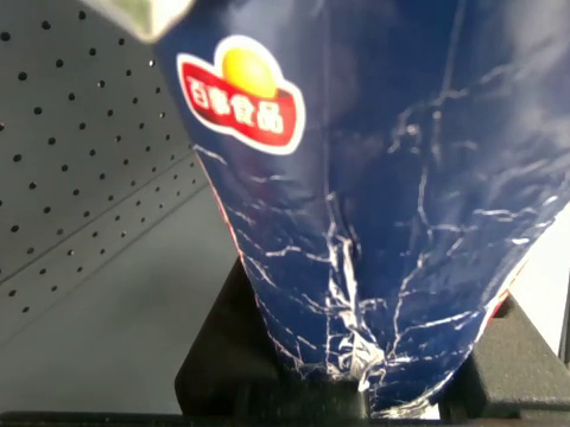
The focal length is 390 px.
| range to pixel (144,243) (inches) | 16 |
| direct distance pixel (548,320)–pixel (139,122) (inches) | 21 |
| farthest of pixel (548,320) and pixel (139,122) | pixel (548,320) |
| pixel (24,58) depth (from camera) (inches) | 10 |
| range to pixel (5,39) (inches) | 10 |
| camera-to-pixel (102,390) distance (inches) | 12 |
